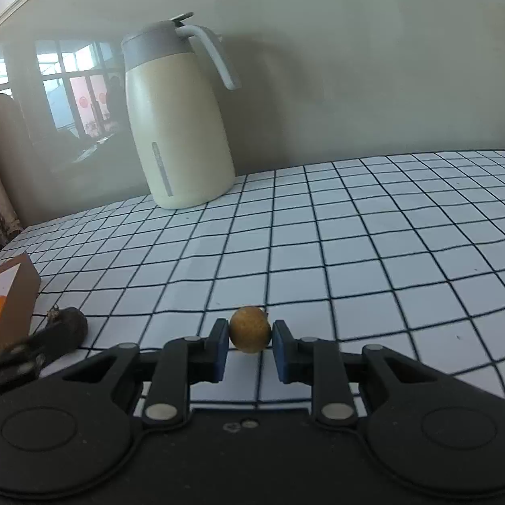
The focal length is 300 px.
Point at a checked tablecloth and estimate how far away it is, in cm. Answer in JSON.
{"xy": [378, 244], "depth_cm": 24.9}
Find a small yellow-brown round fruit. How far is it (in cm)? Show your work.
Pixel: (250, 334)
Edges: (249, 306), (251, 353)
Span in pixels = √((251 - 249)² + (353 - 306)²) = 47 px
Physical span ≈ 2.3 cm
Distance from the camera = focal length × physical span / span in pixels = 300 × 2.3 / 47 = 14.7 cm
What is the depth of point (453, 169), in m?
0.35
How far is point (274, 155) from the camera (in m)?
0.49
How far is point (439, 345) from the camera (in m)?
0.15
